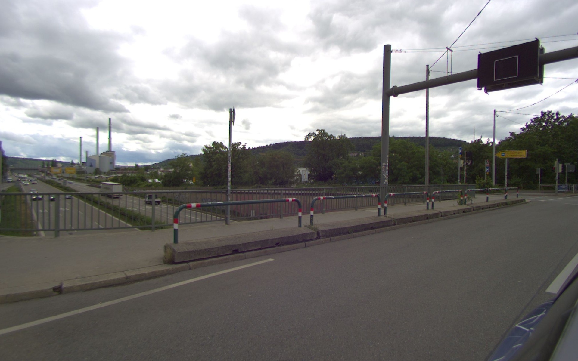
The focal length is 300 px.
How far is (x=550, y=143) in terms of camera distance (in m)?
44.9

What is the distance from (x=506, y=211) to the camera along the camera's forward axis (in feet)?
45.4

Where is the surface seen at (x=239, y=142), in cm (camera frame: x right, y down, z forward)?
(-1152, -838, 7577)

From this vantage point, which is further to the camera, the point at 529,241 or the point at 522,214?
the point at 522,214

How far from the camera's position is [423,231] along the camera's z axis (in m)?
8.52

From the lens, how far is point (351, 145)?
61048 millimetres

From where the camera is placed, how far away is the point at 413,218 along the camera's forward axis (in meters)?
9.99

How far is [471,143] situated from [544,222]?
40897 millimetres

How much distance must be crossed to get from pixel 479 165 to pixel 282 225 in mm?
46297

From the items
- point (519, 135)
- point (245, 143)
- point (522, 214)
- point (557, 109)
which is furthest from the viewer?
point (245, 143)

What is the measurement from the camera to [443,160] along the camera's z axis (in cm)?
4428

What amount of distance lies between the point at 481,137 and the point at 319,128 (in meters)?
27.7

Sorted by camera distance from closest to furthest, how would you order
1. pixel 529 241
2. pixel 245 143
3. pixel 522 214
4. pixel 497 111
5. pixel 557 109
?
pixel 529 241 < pixel 522 214 < pixel 497 111 < pixel 557 109 < pixel 245 143

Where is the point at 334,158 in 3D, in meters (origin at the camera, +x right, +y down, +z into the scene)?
(9.57, -3.54, 58.28)

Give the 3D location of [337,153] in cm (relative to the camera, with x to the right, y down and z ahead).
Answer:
(1085, -467, 6158)

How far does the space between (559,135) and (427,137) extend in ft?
119

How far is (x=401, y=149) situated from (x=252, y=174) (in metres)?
34.3

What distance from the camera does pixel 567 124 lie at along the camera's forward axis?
49454 mm

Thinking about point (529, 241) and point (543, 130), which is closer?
point (529, 241)

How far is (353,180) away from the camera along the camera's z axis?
50740mm

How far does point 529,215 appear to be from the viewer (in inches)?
481

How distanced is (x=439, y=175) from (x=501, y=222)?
125ft

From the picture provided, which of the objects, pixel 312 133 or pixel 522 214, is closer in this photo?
pixel 522 214
